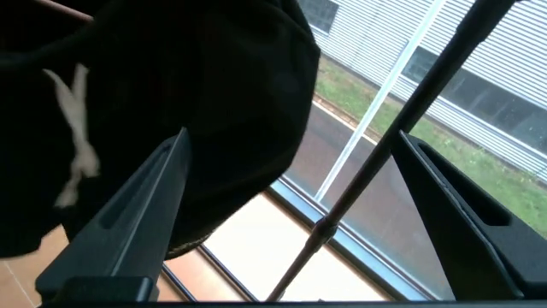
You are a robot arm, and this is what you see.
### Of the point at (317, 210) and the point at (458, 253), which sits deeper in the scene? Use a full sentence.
Of the point at (317, 210) and the point at (458, 253), the more remote from the camera is the point at (317, 210).

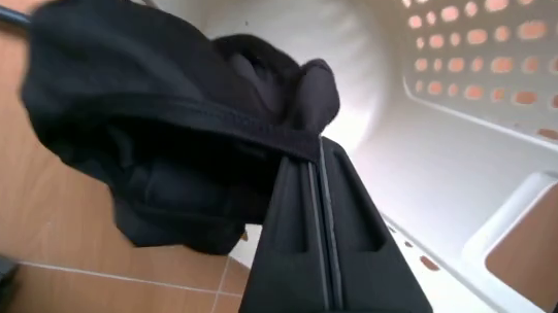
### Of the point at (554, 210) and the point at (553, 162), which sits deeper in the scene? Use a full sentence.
Of the point at (554, 210) and the point at (553, 162), the more remote from the camera is the point at (554, 210).

